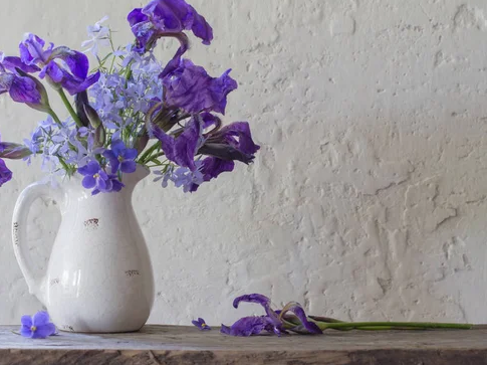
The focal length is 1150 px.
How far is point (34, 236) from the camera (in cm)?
155.0
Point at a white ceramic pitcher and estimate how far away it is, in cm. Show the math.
Location: (90, 258)
Endpoints: (64, 184), (116, 331)
Size in pixels = sqrt((116 - 64)**2 + (331 - 184)**2) = 156 px
Physical size ~ 17.3 cm
Distance from the camera = focal length * physical size / size in pixels = 1150 * 17.3 / 156 = 127.5 cm
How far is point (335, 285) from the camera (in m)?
1.50
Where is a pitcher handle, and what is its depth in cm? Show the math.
Location: (22, 234)
Endpoints: (29, 293), (31, 184)
Size in pixels = sqrt((31 - 29)**2 + (293 - 184)**2) = 109 px
Physical size ~ 12.5 cm
Distance from the camera = focal length * physical size / size in pixels = 1150 * 12.5 / 109 = 131.9 cm
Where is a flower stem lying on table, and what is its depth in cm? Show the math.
Location: (310, 324)
Endpoints: (192, 322), (483, 326)
Size in pixels = sqrt((483 - 192)**2 + (326 - 322)**2) = 291 px
Physical size ~ 32.6 cm
Distance from the camera = focal length * physical size / size in pixels = 1150 * 32.6 / 291 = 128.8 cm
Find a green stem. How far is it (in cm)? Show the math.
Location: (392, 326)
Endpoints: (317, 324), (472, 326)
Size in pixels = sqrt((472 - 317)**2 + (326 - 324)**2) = 155 px
Physical size ~ 17.7 cm
Distance from the camera = focal length * physical size / size in pixels = 1150 * 17.7 / 155 = 131.3 cm
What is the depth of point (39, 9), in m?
1.60
